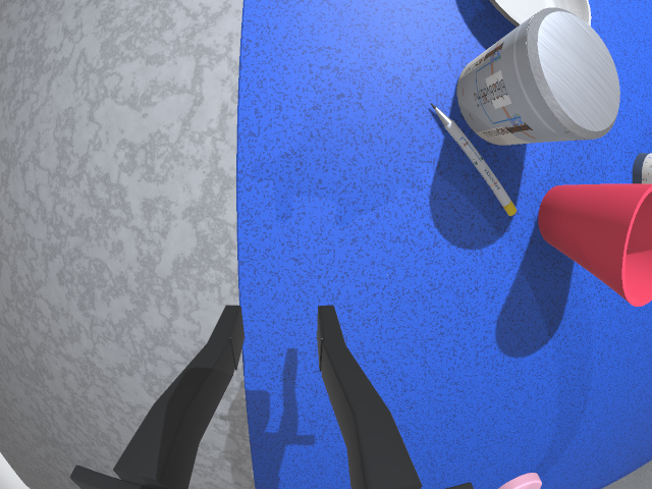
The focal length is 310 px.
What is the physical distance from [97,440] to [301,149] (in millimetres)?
2087

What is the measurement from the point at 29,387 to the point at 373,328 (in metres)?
2.34

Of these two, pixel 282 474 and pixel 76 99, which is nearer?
pixel 282 474

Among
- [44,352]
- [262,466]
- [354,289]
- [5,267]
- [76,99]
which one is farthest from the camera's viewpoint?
[44,352]

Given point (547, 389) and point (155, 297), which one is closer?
point (547, 389)

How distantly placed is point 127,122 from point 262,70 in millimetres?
859

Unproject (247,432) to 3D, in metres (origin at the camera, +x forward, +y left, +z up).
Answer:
(1.070, 0.305, -0.774)

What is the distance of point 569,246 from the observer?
0.18 m

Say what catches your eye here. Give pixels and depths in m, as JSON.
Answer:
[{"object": "pen", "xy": [477, 161], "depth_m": 0.215}, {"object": "can", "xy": [542, 84], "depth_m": 0.109}, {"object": "cup", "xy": [605, 231], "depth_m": 0.139}]

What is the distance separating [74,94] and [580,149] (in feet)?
4.43

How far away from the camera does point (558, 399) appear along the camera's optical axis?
28.1 cm

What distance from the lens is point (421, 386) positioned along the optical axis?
10.82 inches

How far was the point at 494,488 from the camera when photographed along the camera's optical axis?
1.075 ft

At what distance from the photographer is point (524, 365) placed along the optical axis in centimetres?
26.7

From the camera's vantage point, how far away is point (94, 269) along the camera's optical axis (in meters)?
0.92

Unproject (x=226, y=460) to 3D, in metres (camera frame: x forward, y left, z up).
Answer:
(1.136, 0.435, -1.016)

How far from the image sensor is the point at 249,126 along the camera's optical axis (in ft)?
0.73

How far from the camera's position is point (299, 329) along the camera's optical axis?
26.3 cm
